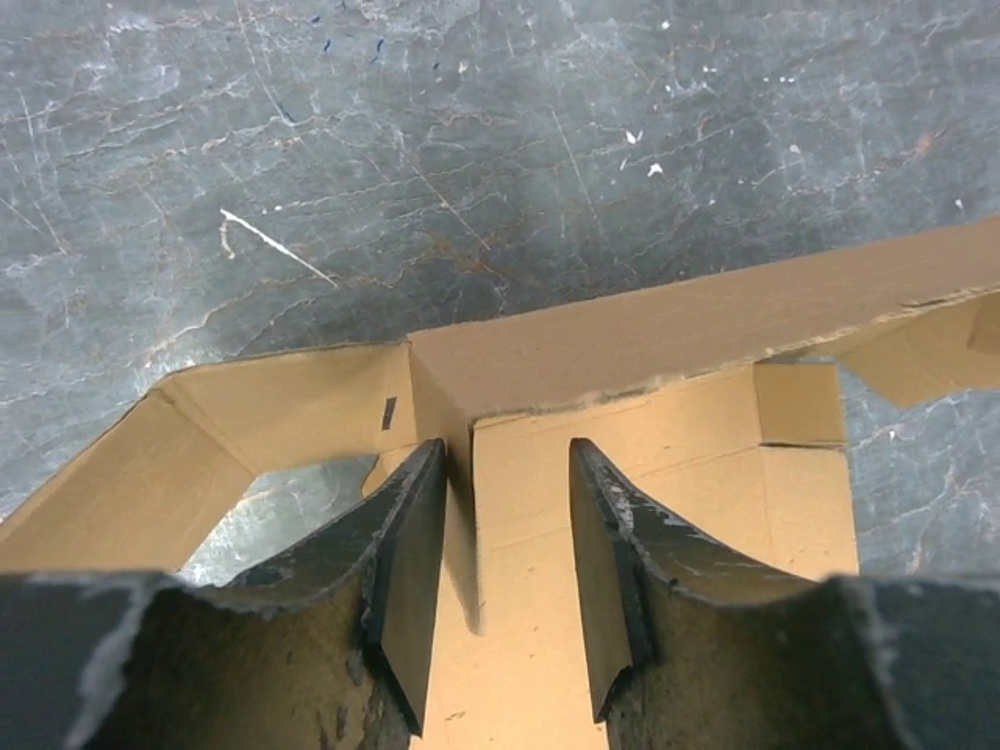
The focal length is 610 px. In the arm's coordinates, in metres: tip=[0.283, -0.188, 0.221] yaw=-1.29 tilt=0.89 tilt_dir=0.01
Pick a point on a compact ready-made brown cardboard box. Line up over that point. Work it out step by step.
Compact ready-made brown cardboard box: at (685, 441)
Going straight down, the gripper lands at: (389, 399)
Offset right in the picture ≈ 0.170 m
Offset up in the picture ≈ -0.028 m
Picture right, in the arm's axes = (cos(yaw), sin(yaw)) = (cos(-1.29), sin(-1.29)) = (0.277, -0.961)
Picture up, in the arm's axes = (-sin(yaw), cos(yaw)) = (0.961, 0.277)
Move = offset right · picture right + offset up · picture up = 0.170 · (0.277, -0.961) + (-0.028) · (0.961, 0.277) = (0.020, -0.171) m
Goal = tip + move = (0.283, -0.188) + (0.020, -0.171) = (0.303, -0.359) m
Length of the move = √(0.020² + (-0.171)²) = 0.172 m
Lined up already (within 0.02 m)? 0.172 ≥ 0.02, so no
